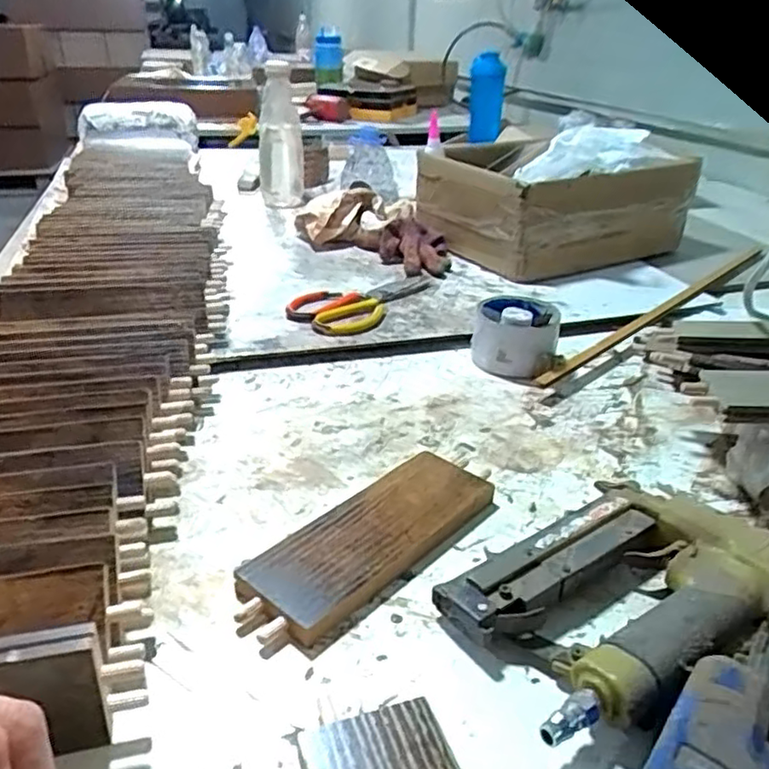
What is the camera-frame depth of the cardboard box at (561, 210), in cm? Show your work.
Edge pixels: (415, 199), (694, 199)
Actual size across the view ≈ 40.7 cm
Apparent size = 694 - 415 = 279 px
Focal length ≈ 680 px
Distance from the camera = focal length × actual size / apparent size = 680 × 40.7 / 279 = 99.2 cm
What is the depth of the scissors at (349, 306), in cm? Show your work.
Edge pixels: (285, 308), (429, 287)
Actual size across the view ≈ 16.9 cm
Apparent size = √((429 - 285)² + (308 - 287)²) = 146 px
Distance from the camera = focal length × actual size / apparent size = 680 × 16.9 / 146 = 78.7 cm
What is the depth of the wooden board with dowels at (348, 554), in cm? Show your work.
Edge pixels: (238, 636), (484, 479)
Actual size across the view ≈ 19.1 cm
Apparent size = √((484 - 238)² + (636 - 479)²) = 292 px
Distance from the camera = focal length × actual size / apparent size = 680 × 19.1 / 292 = 44.5 cm
